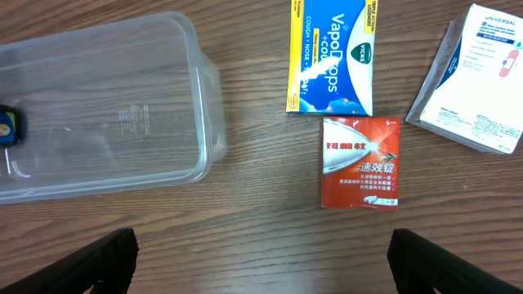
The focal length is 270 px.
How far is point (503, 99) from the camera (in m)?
0.222
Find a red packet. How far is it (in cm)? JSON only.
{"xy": [360, 138], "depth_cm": 24.7}
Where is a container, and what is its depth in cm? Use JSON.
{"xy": [111, 85], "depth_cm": 31.9}
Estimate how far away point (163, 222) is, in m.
0.315
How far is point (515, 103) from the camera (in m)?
0.221
